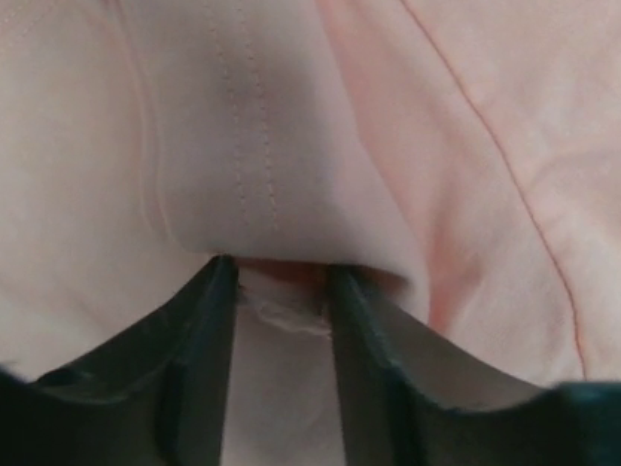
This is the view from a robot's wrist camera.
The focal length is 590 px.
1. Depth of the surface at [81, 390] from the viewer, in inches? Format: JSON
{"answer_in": 1.6}
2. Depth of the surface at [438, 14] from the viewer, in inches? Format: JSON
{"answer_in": 5.6}
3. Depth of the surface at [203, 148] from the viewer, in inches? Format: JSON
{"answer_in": 5.5}
